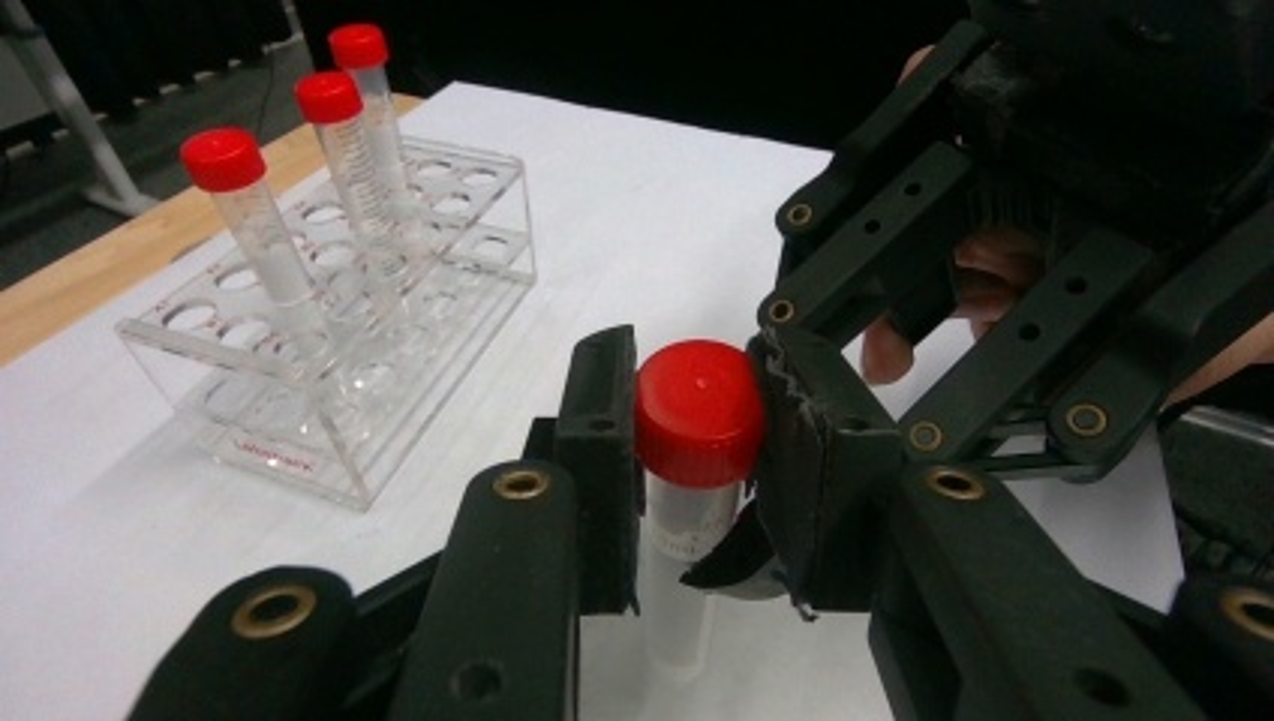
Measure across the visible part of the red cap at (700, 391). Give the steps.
Real span ≈ 2.1 cm
Endpoints: (700, 340), (700, 485)
Apparent span = 485 − 340 = 145 px
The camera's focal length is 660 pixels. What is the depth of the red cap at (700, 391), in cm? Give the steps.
Distance = focal length × real span / apparent span = 660 × 2.1 / 145 = 9.6 cm
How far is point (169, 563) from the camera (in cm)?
23.7
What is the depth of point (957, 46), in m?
0.131
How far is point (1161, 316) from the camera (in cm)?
9.2
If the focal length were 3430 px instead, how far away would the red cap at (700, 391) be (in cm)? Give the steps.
Distance = focal length × real span / apparent span = 3430 × 2.1 / 145 = 49.7 cm
